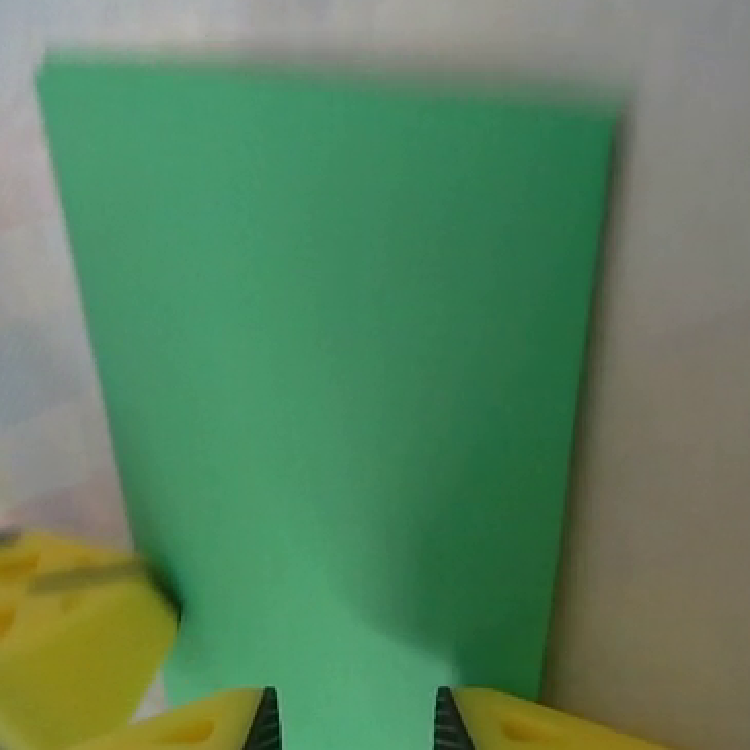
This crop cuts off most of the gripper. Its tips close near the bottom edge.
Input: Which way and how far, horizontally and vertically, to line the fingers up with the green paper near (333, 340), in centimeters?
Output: 0.3 left and 3.9 up
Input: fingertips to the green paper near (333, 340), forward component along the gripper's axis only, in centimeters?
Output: 2.1
